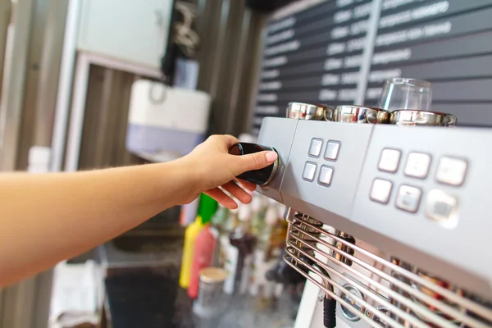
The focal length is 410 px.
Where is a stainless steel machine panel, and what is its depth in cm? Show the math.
Pixel: (325, 166)
Edges: (306, 211), (344, 124)
Apparent size = sqrt((344 - 306)^2 + (211 - 124)^2) = 95 px
Actual size ≈ 13.6 cm
Distance from the camera = focal length * actual size / apparent size = 410 * 13.6 / 95 = 58.7 cm
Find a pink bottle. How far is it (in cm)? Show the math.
Pixel: (201, 258)
Edges: (191, 298), (209, 224)
Apparent size = sqrt((209 - 191)^2 + (298 - 224)^2) = 76 px
Actual size ≈ 23.1 cm
Distance from the camera = focal length * actual size / apparent size = 410 * 23.1 / 76 = 124.6 cm
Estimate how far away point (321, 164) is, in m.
0.597
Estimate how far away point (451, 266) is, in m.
0.464
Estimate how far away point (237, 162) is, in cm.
68.5
